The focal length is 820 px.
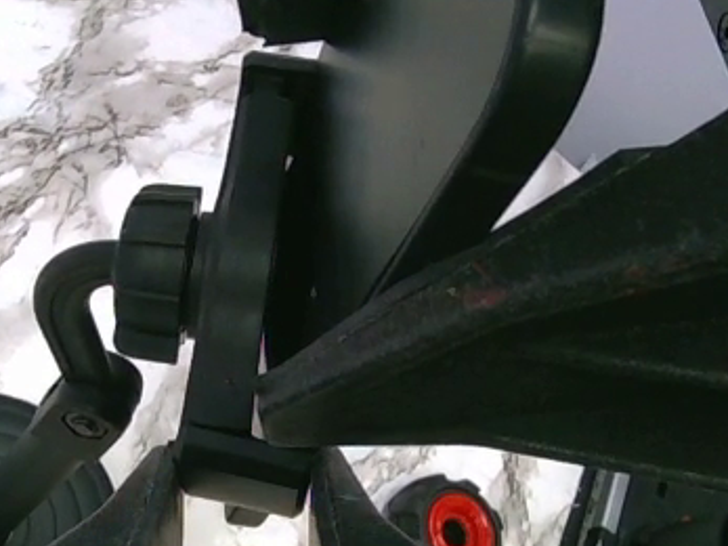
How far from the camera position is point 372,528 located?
100 millimetres

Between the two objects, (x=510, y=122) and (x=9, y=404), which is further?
(x=9, y=404)

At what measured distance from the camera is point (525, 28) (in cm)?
7.3

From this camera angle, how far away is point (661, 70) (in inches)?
23.47

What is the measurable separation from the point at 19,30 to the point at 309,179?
0.33 meters

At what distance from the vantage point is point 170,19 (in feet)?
1.55

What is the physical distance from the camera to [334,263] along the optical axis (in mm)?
118

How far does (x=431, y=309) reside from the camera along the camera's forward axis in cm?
8.9

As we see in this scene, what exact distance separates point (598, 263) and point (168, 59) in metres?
0.42

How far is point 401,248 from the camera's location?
0.09 meters

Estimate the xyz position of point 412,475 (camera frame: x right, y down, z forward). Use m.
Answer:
(0.024, 0.102, 0.408)

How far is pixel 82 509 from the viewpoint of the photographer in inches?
12.10

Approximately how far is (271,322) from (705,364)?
0.07 metres

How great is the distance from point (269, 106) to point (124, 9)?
346mm

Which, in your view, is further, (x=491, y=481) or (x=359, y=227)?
(x=491, y=481)

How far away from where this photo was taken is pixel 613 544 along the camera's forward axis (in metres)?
0.45

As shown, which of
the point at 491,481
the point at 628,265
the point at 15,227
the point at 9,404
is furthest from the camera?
the point at 491,481

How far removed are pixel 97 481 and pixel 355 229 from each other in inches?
9.77

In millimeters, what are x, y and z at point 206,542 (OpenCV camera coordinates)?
(-67, 115, 337)

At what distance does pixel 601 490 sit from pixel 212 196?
0.27 meters

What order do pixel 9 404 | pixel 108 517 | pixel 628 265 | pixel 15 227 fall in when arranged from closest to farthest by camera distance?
pixel 628 265, pixel 108 517, pixel 9 404, pixel 15 227

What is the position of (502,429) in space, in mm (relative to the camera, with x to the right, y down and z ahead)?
(18, 21, 108)

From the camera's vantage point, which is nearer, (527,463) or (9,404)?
(9,404)
